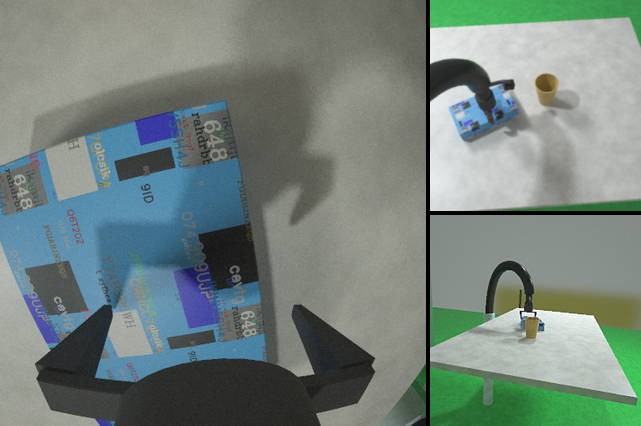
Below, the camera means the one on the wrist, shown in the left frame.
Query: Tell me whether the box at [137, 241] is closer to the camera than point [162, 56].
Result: yep
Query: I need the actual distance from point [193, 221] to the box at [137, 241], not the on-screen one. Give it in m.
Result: approximately 0.03 meters
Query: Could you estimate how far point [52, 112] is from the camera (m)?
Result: approximately 0.15 meters
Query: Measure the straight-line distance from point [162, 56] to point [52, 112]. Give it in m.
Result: approximately 0.08 meters
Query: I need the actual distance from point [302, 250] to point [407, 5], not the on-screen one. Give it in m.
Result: approximately 0.23 meters
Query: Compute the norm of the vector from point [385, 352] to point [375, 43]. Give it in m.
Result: approximately 0.28 meters
